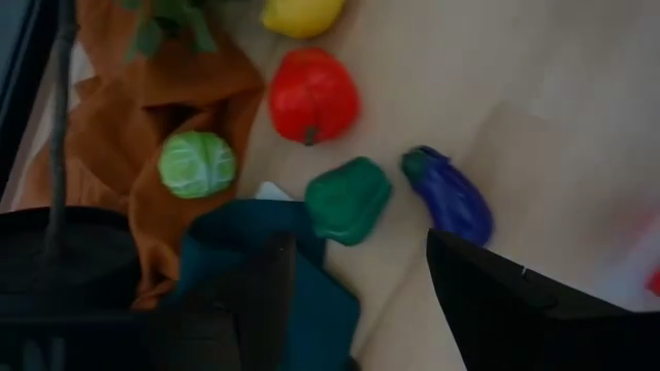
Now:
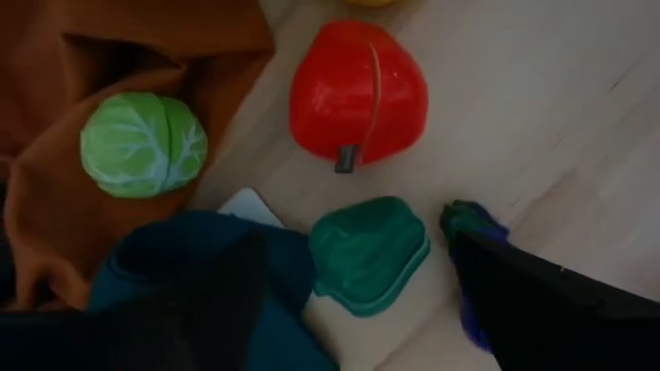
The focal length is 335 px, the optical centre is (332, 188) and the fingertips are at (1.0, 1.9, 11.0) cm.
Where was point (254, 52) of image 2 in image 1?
[251, 89]
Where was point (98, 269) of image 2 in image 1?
[182, 245]
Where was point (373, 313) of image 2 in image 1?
[360, 240]
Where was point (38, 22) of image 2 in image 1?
[132, 110]
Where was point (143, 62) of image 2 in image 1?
[188, 113]
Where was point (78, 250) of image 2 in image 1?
[168, 235]
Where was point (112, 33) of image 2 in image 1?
[166, 100]
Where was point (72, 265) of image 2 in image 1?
[166, 244]
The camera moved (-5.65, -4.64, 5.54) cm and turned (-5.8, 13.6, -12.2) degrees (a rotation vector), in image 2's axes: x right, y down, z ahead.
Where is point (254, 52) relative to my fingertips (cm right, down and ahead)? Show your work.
Match in image 1: (251, 89)
Lens distortion: small
Corrected for the turn = (251, 89) rotated by (5.8, -13.6, 12.2) degrees = (186, 14)
Parallax in x = 186 - 254 = -68 px
Pixels from centre = 186 - 332 = -146 px
Depth = (focal length · move right - pixels from centre · move ahead) / parallax = (335 · (-5.65) - (-146) · 5.54) / (-68) = (-1892.75 - (-808.84)) / (-68) = -1083.91 / (-68) = 15.9 cm
Right of the camera = (x - centre x) · depth / focal length = (254 - 332) · 15.9 / 335 = -3.7 cm
Down from the camera = (y - centre y) · depth / focal length = (52 - 188) · 15.9 / 335 = -6.5 cm
From the fingertips = (right, down, depth) - fingertips = (-3.7, -6.5, 15.9) - (1.0, 1.9, 11.0) = (-4.7, -8.4, 4.9) cm
Between the fingers? no
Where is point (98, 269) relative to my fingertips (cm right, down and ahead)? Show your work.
Match in image 1: (182, 245)
Lens distortion: small
Corrected for the turn = (182, 245) rotated by (5.8, -13.6, 12.2) degrees = (68, 170)
Parallax in y = 170 - 269 = -99 px
Pixels from centre = 170 - 188 = -18 px
Depth = (focal length · move down - pixels from centre · move ahead) / parallax = (335 · (-4.64) - (-18) · 5.54) / (-99) = (-1554.4 - (-99.72)) / (-99) = -1454.68 / (-99) = 14.7 cm
Right of the camera = (x - centre x) · depth / focal length = (98 - 332) · 14.7 / 335 = -10.3 cm
Down from the camera = (y - centre y) · depth / focal length = (269 - 188) · 14.7 / 335 = 3.6 cm
From the fingertips = (right, down, depth) - fingertips = (-10.3, 3.6, 14.7) - (1.0, 1.9, 11.0) = (-11.3, 1.7, 3.7) cm
Between the fingers? no
